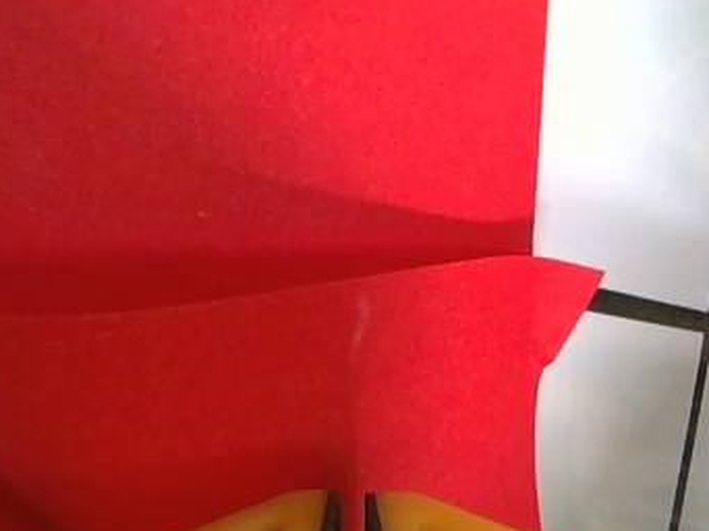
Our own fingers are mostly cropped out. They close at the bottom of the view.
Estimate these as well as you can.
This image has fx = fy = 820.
To line the gripper up with the red sheet seen at 110,59, it should move 0.9 in to the left and 2.1 in up.
The remaining forward travel before the fingers are even with the red sheet seen at 110,59 is 0.2 in.
